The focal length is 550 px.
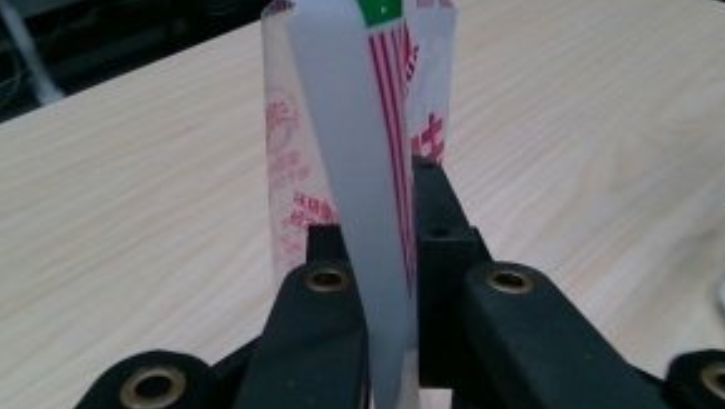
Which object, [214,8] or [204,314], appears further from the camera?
[214,8]

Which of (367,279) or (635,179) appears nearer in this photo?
(367,279)

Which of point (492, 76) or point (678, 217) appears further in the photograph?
point (492, 76)

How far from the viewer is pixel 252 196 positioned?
1.132ft

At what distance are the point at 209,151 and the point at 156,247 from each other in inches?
3.52

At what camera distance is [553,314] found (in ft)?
0.23

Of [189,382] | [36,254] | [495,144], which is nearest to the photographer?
[189,382]

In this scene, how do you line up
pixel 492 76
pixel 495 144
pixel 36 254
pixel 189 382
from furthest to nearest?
1. pixel 492 76
2. pixel 495 144
3. pixel 36 254
4. pixel 189 382

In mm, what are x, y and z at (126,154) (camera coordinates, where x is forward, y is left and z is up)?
(383, 168, 36)

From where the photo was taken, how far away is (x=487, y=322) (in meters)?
0.07

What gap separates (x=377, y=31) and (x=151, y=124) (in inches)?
15.23

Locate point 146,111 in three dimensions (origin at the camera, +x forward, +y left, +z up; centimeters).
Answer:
(42.0, 16.8, 7.3)

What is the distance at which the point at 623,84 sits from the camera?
16.59 inches

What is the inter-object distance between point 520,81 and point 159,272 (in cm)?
30.1

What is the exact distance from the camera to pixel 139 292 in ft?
0.97

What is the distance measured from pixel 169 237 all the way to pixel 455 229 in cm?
27.0

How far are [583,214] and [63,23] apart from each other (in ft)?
5.85

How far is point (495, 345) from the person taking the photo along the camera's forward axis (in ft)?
0.22

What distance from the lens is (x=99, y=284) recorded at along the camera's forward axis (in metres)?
0.30

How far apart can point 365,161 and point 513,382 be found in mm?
30

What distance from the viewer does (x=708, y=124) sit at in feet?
1.25

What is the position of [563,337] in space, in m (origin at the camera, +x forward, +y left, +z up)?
(0.066, -0.024, -0.016)

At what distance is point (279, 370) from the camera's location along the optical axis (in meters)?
0.06
